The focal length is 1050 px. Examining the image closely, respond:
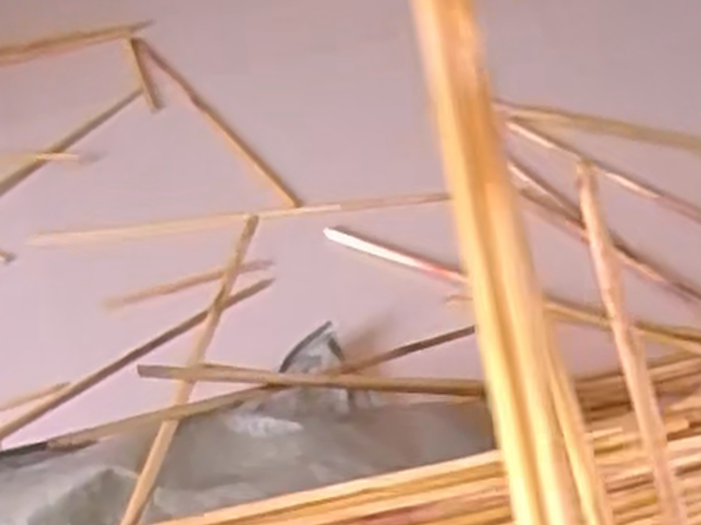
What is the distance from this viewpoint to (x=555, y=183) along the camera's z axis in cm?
118.6

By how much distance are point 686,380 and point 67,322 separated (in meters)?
0.615

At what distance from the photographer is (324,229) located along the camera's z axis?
1.137 m

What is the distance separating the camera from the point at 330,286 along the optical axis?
107.1 centimetres

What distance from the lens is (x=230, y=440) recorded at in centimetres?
71.0

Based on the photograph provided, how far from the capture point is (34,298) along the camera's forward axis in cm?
107.8

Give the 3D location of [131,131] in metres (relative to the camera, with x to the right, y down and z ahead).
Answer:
(-0.262, -0.156, 1.252)

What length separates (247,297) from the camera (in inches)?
41.32

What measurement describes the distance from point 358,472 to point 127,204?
610mm

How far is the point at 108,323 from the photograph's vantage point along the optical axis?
41.64 inches

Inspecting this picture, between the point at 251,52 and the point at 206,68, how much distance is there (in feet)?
0.214

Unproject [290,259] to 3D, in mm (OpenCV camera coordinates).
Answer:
(-64, -3, 1101)

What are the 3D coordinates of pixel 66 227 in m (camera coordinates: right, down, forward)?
(-0.312, -0.038, 1.143)

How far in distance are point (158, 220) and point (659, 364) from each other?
54.4 cm

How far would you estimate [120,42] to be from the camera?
1364mm

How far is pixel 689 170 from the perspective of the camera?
1267 mm
